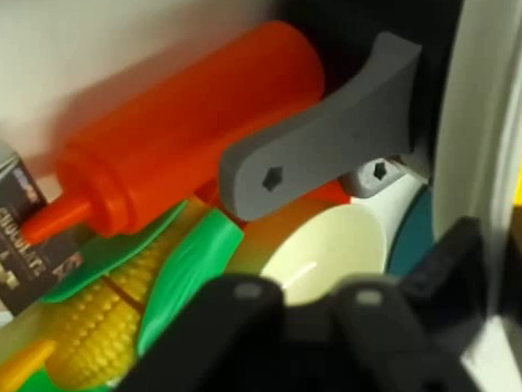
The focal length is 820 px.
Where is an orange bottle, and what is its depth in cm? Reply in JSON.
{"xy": [138, 158], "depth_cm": 25.2}
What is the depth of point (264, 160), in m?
0.22
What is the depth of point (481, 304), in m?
0.16
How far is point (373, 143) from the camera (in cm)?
25.3
